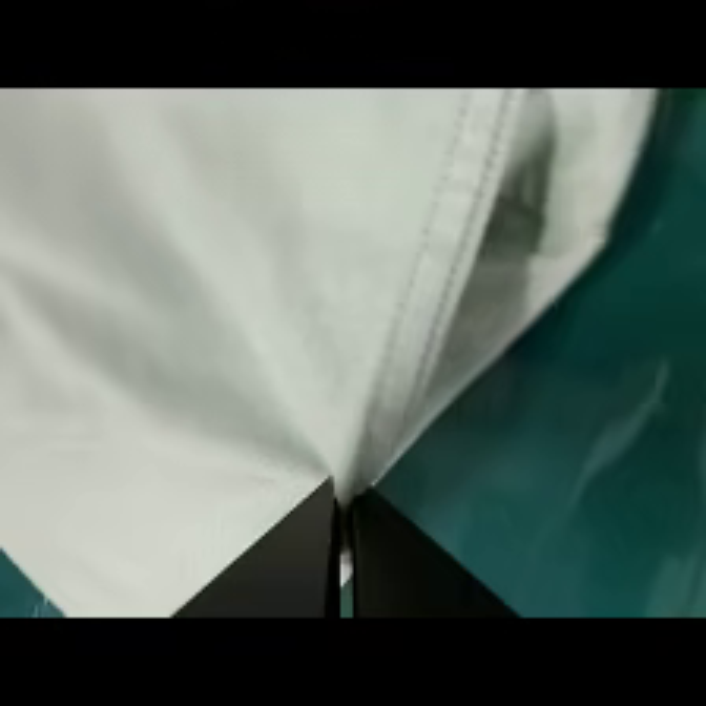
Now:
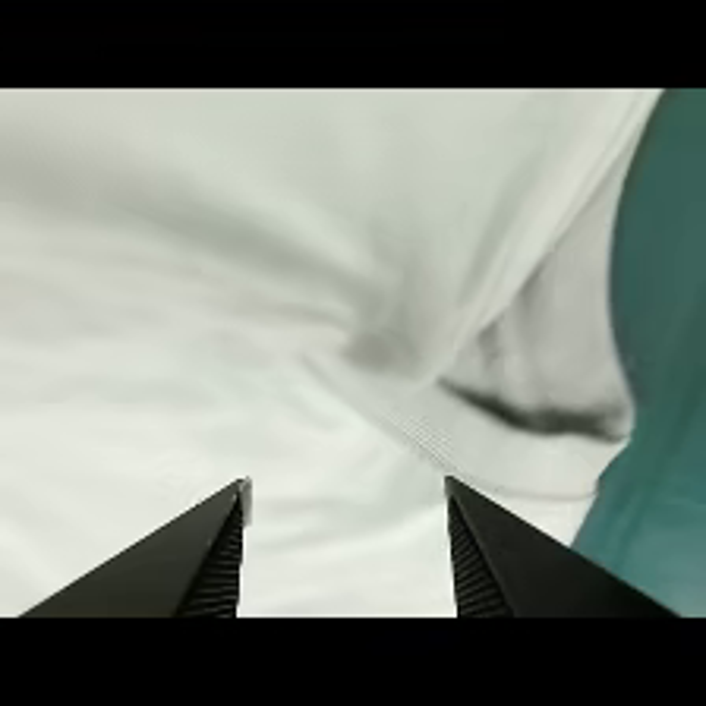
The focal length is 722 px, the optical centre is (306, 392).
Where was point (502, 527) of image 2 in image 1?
on the gripper
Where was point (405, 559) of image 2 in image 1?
out of view
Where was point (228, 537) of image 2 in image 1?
on the gripper
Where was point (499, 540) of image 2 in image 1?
on the gripper
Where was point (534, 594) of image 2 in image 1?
on the gripper
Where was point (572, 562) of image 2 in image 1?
on the gripper
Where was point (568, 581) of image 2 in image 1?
on the gripper
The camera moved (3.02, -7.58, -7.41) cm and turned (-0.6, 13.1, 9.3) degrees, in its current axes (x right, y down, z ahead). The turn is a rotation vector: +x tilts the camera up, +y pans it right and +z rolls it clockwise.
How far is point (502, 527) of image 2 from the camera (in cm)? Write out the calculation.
Match in image 1: it moves with the camera, so can't triangulate
Estimated depth ≈ 14.4 cm
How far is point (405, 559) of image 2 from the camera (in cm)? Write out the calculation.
Match in image 1: out of view, so can't triangulate
Estimated depth ≈ 28.2 cm
